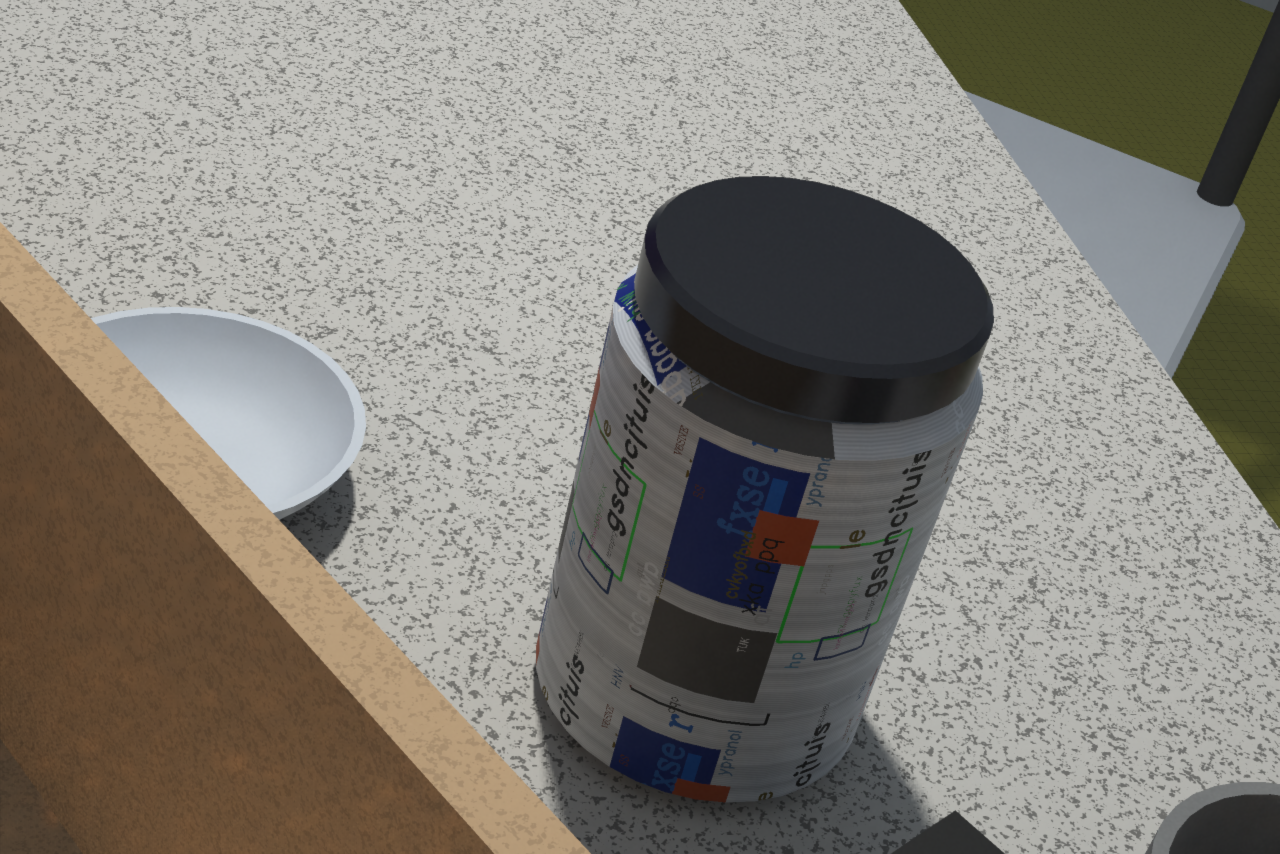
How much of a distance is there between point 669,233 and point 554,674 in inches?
4.50

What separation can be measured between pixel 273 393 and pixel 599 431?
0.15 m

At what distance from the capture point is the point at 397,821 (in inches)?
10.67

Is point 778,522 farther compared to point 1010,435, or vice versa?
point 1010,435

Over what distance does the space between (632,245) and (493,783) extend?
384 millimetres

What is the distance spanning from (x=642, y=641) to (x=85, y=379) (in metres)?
0.14

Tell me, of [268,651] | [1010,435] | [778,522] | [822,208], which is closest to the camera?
[268,651]

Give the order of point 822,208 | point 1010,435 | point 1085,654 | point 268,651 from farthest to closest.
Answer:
point 1010,435, point 1085,654, point 822,208, point 268,651

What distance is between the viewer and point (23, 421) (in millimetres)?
338

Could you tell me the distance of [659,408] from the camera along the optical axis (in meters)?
0.37

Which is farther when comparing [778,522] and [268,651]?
[778,522]

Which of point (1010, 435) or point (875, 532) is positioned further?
point (1010, 435)

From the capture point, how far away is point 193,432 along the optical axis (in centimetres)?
31.1

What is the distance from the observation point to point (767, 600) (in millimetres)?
387

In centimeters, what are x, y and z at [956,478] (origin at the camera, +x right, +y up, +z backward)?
(9.6, -1.6, -55.7)

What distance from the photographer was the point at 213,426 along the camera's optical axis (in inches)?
19.71

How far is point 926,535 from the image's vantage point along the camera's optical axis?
0.40m

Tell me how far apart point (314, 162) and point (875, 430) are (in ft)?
1.05

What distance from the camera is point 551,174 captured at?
0.66 m

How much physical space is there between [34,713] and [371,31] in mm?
404

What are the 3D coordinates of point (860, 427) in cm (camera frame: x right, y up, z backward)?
(4.4, 0.0, -36.7)

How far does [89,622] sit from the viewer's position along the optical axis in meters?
0.34

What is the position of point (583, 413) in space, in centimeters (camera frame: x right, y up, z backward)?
(-1.7, 0.4, -54.6)
